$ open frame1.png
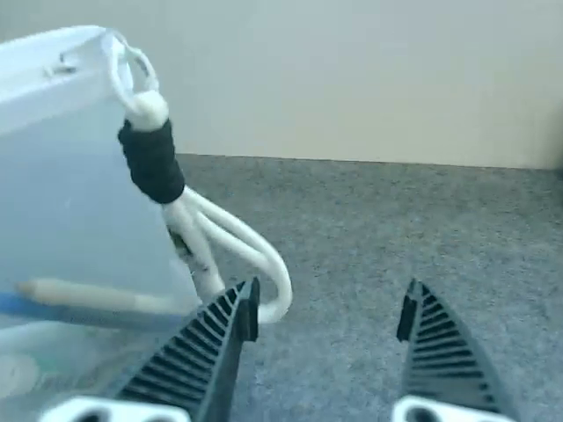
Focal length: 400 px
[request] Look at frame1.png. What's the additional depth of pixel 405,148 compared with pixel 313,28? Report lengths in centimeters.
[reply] 7.4 cm
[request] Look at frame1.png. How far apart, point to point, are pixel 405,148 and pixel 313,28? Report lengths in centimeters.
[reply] 18.1 cm
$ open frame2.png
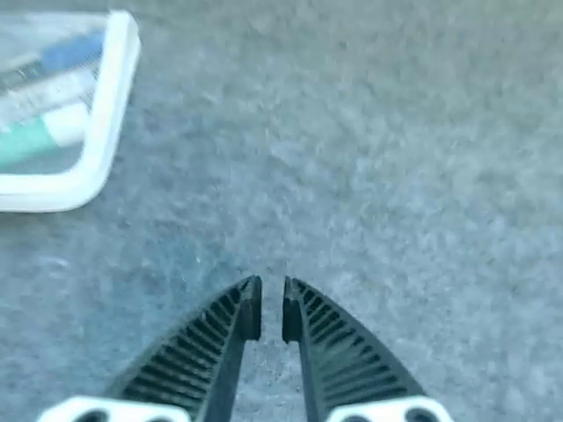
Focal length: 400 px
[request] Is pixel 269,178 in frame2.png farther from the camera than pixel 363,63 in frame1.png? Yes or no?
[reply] No
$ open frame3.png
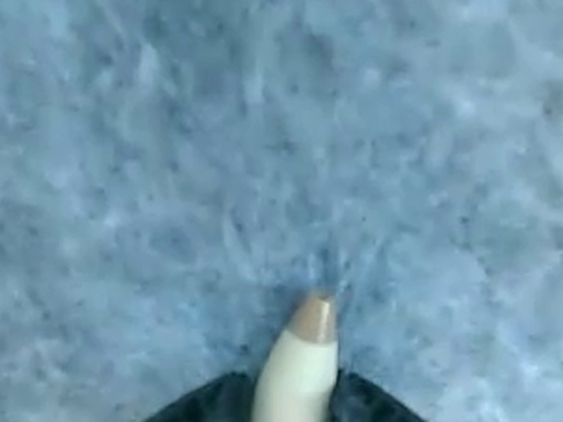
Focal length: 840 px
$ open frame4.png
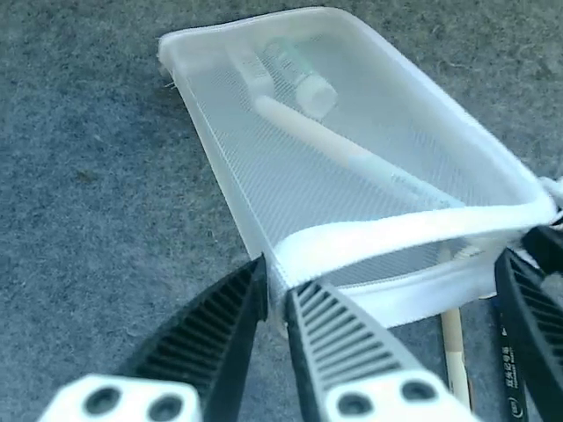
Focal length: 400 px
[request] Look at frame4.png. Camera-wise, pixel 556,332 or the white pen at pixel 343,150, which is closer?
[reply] Pixel 556,332
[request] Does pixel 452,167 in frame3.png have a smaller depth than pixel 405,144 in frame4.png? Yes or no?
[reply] Yes
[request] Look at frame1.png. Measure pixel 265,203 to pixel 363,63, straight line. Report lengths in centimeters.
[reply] 18.8 cm
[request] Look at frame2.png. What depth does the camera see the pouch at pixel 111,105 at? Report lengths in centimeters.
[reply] 21.3 cm
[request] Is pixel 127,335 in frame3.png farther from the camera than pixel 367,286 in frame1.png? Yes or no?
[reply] No
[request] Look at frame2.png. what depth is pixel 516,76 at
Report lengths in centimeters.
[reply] 24.5 cm
